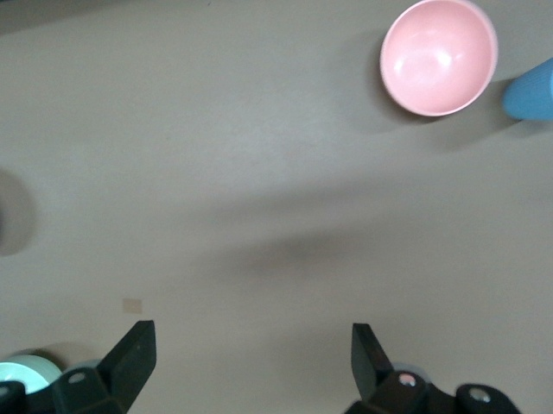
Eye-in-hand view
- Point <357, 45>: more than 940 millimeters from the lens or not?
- no
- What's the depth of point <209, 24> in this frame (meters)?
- Its depth is about 0.452 meters.
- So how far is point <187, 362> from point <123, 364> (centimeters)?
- They're about 45.4 centimeters apart.
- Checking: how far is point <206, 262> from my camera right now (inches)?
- Roughly 19.6 inches.
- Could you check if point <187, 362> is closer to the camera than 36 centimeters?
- no
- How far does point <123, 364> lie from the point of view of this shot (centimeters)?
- I'd say 11.8 centimeters.
